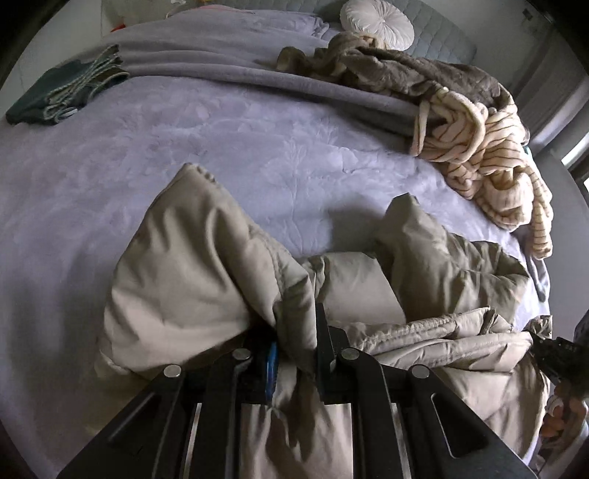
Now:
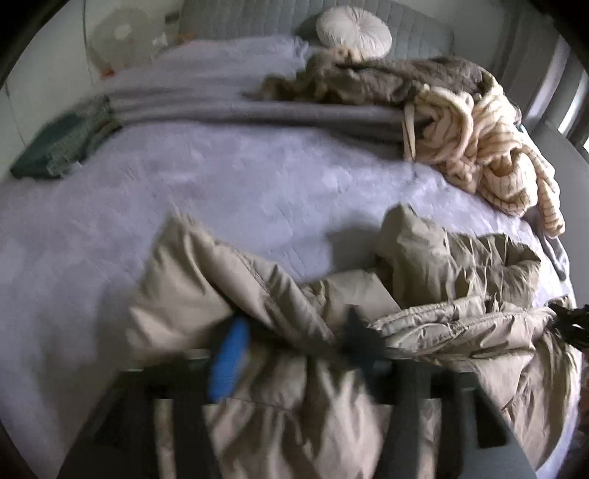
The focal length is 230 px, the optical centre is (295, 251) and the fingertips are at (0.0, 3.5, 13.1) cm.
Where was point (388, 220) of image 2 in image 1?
[394, 207]
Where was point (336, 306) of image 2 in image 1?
[336, 287]
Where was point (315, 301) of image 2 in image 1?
[315, 279]
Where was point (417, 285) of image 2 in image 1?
[416, 276]
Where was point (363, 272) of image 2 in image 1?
[364, 256]
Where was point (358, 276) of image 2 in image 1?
[360, 259]
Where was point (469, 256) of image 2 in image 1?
[463, 258]
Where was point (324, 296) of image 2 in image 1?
[324, 274]
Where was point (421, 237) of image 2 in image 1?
[426, 230]
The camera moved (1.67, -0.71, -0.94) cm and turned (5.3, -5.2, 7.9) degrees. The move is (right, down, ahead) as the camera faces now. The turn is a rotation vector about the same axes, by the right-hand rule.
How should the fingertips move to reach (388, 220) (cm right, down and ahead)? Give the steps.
Match in image 1: (394, 207)
Lens distortion: small
With the camera's turn undone = (394, 207) rotated by (-5.3, 5.2, -7.9) degrees = (412, 212)
Shift in x = 412 − 388 = 24 px
Pixels from centre = 412 − 295 = 117 px
Depth = (focal length × move right − pixels from centre × move ahead) / shift = (230 × 1.67 − 117 × (-0.94)) / 24 = (384.1 − (-109.98)) / 24 = 494.08 / 24 = 20.6 cm
Right of the camera ≈ 9.0 cm
Down from the camera ≈ -3.0 cm
From the fingertips = (right, down, depth) − fingertips = (9.0, -3.0, 20.6) − (0.0, 3.5, 13.1) = (9.0, -6.5, 7.5) cm
Between the fingers? no
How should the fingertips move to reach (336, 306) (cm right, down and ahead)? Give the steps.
Match in image 1: (336, 287)
Lens distortion: small
With the camera's turn undone = (336, 287) rotated by (-5.3, 5.2, -7.9) degrees = (365, 302)
Shift in x = 365 − 336 = 29 px
Pixels from centre = 365 − 295 = 70 px
Depth = (focal length × move right − pixels from centre × move ahead) / shift = (230 × 1.67 − 70 × (-0.94)) / 29 = (384.1 − (-65.8)) / 29 = 449.9 / 29 = 15.5 cm
Right of the camera ≈ 2.9 cm
Down from the camera ≈ 3.8 cm
From the fingertips = (right, down, depth) − fingertips = (2.9, 3.8, 15.5) − (0.0, 3.5, 13.1) = (2.9, 0.3, 2.4) cm
Between the fingers? no
